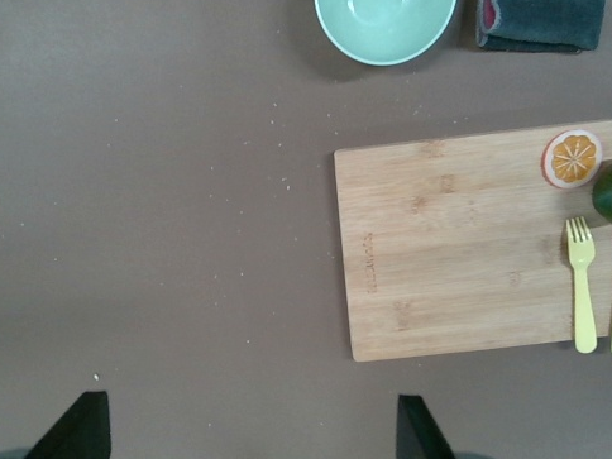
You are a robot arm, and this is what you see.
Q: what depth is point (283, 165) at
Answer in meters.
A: Its depth is about 0.499 meters.
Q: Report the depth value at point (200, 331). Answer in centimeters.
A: The depth is 55.2 centimeters.
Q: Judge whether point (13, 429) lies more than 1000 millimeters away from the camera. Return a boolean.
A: false
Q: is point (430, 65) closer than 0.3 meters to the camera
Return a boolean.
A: false
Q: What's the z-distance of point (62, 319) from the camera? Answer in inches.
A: 21.5 inches.
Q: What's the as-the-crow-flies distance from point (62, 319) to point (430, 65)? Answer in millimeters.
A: 480 millimeters
